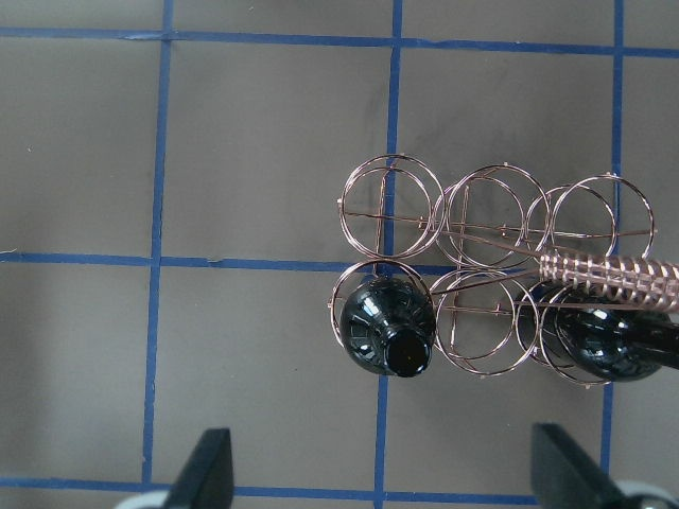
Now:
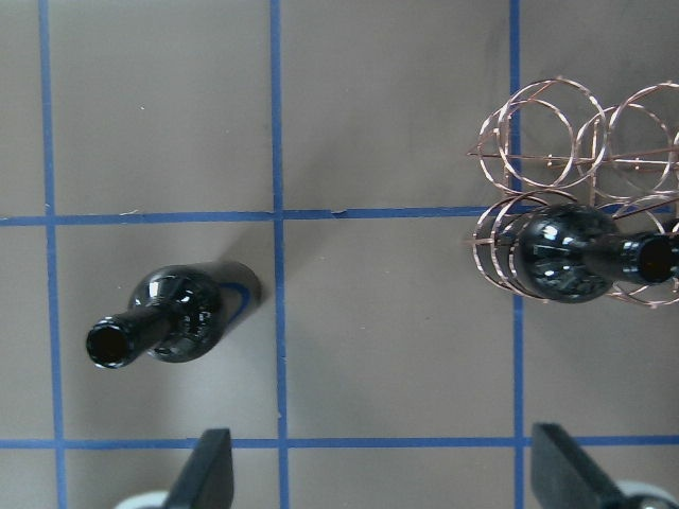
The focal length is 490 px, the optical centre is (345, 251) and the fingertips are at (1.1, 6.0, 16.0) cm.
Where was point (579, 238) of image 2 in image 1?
[386, 315]
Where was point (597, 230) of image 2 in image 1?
[405, 309]
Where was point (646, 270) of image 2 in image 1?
[400, 362]
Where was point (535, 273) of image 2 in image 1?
[352, 345]
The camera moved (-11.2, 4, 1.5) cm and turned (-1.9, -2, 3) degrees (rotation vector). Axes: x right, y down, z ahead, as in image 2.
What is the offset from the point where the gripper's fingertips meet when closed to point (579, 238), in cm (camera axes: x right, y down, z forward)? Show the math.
Same point in image 1: (386, 315)
Lens distortion: small
Without the rotation = (386, 315) rotated by (1.9, 2, -3) degrees = (406, 296)
Parallax in x = 406 - 579 = -173 px
Pixels from centre = 406 - 345 = 61 px
Depth = (focal length * move right - pixels from centre * move ahead) / parallax = (490 * (-11.2) - 61 * 1.5) / (-173) = (-5488 - 91.5) / (-173) = -5579.5 / (-173) = 32.3 cm
Right of the camera = (x - centre x) * depth / focal length = (579 - 345) * 32.3 / 490 = 15.4 cm
Down from the camera = (y - centre y) * depth / focal length = (238 - 251) * 32.3 / 490 = -0.9 cm
From the fingertips = (right, down, depth) - fingertips = (15.4, -0.9, 32.3) - (1.1, 6.0, 16.0) = (14.3, -6.9, 16.3) cm
Would closing now pinch that exact spot? no
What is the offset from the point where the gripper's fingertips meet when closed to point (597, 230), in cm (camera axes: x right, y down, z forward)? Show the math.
Same point in image 1: (405, 309)
Lens distortion: small
Without the rotation = (405, 309) rotated by (1.9, 2, -3) degrees = (425, 289)
Parallax in x = 425 - 597 = -172 px
Pixels from centre = 425 - 345 = 80 px
Depth = (focal length * move right - pixels from centre * move ahead) / parallax = (490 * (-11.2) - 80 * 1.5) / (-172) = (-5488 - 120) / (-172) = -5608 / (-172) = 32.6 cm
Right of the camera = (x - centre x) * depth / focal length = (597 - 345) * 32.6 / 490 = 16.8 cm
Down from the camera = (y - centre y) * depth / focal length = (230 - 251) * 32.6 / 490 = -1.4 cm
From the fingertips = (right, down, depth) - fingertips = (16.8, -1.4, 32.6) - (1.1, 6.0, 16.0) = (15.7, -7.4, 16.6) cm
Would closing now pinch that exact spot? no
